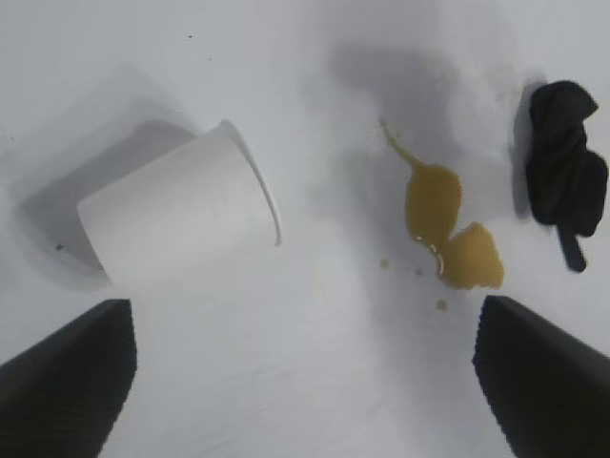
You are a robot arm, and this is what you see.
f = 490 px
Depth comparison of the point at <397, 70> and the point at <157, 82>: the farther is the point at <397, 70>.
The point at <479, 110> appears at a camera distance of 348 mm.
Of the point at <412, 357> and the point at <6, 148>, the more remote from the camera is the point at <412, 357>.
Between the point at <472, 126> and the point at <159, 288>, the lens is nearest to the point at <159, 288>.
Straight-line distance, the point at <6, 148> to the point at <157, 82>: 78 mm.
